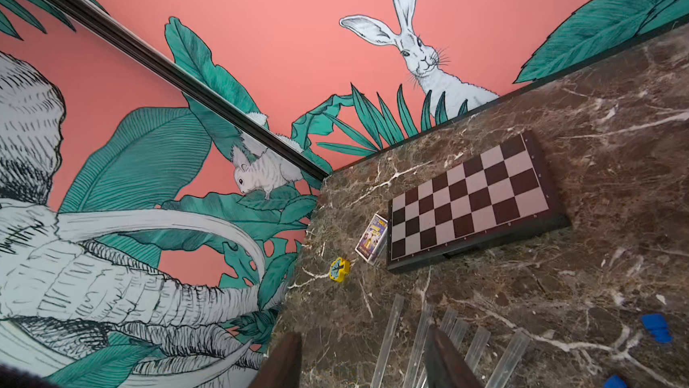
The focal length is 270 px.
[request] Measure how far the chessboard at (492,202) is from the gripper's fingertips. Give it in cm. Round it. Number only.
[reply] 36
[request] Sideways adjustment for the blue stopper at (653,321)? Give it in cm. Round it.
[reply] 26 to the right
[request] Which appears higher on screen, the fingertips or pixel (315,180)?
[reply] pixel (315,180)
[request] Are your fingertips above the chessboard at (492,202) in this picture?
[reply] no
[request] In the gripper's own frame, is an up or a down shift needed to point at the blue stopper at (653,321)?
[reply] down
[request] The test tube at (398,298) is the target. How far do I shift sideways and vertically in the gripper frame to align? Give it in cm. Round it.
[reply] 6 to the right, 28 down
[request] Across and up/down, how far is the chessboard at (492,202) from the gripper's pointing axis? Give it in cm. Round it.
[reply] 19 to the right, 11 down
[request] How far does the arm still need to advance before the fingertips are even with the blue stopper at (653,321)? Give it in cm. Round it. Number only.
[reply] 11
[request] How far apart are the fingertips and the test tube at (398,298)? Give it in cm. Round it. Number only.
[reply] 40
